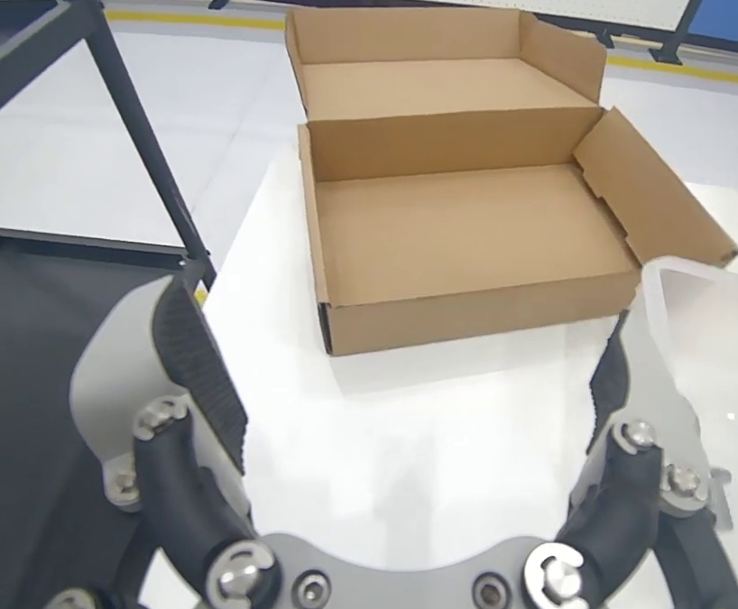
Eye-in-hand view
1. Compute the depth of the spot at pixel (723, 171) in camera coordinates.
Around 136.2 cm.
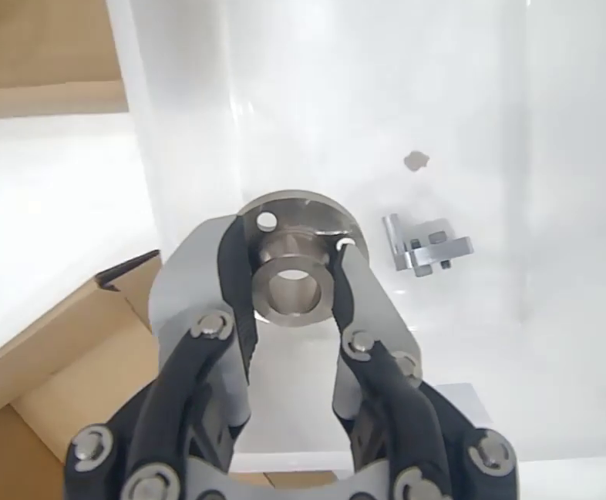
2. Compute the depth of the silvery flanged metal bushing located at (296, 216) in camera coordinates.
Around 13.7 cm.
